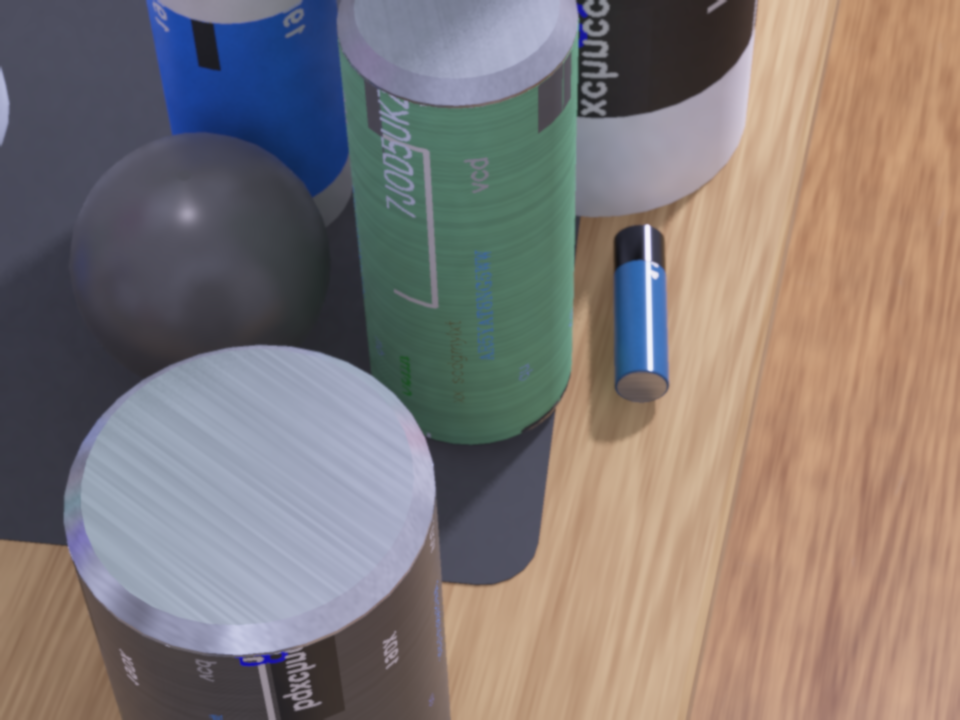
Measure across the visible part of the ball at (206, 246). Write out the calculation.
Actual size ≈ 6.5 cm
Endpoints: (70, 274), (323, 223)
Size in pixels = √((323 - 70)² + (274 - 223)²) = 258 px
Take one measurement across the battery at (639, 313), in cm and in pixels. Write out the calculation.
Actual size ≈ 1.4 cm
Endpoints: (614, 313), (666, 313)
Size in pixels = 666 - 614 = 52 px
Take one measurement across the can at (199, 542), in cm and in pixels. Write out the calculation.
Actual size ≈ 7.2 cm
Endpoints: (69, 551), (437, 526)
Size in pixels = √((437 - 69)² + (551 - 526)²) = 369 px
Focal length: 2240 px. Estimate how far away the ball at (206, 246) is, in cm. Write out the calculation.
Depth = focal length · actual size / size in pixels = 2240 · 6.5 / 258 = 56.4 cm
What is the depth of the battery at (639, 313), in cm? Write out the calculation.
Depth = focal length · actual size / size in pixels = 2240 · 1.4 / 52 = 60.3 cm
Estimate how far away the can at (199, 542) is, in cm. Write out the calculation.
Depth = focal length · actual size / size in pixels = 2240 · 7.2 / 369 = 43.7 cm
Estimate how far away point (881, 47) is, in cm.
175.8
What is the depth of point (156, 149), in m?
0.560
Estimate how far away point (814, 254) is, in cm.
163.2
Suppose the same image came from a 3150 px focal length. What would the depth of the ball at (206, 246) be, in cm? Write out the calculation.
Depth = focal length · actual size / size in pixels = 3150 · 6.5 / 258 = 79.4 cm
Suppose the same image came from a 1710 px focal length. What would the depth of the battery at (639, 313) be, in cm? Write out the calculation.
Depth = focal length · actual size / size in pixels = 1710 · 1.4 / 52 = 46.0 cm
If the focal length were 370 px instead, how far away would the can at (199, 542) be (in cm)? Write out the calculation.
Depth = focal length · actual size / size in pixels = 370 · 7.2 / 369 = 7.2 cm
